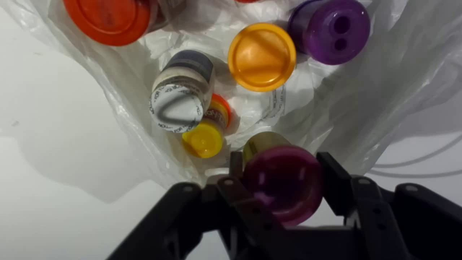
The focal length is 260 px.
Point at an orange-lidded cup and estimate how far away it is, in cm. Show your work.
Pixel: (262, 57)
Endpoints: (227, 57), (296, 57)
Size in the image = 296 - 227 = 69 px
Physical size ≈ 5.1 cm
Distance = focal length · physical size / size in the image = 260 · 5.1 / 69 = 19.2 cm
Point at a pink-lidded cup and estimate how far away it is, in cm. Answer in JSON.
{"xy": [283, 184], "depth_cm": 15.4}
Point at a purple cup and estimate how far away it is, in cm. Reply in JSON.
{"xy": [339, 32], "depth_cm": 18.4}
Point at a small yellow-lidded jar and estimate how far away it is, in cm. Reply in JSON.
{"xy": [203, 140], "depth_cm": 23.8}
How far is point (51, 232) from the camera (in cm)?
40.8
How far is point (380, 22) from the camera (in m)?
0.22
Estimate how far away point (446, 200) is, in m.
0.11
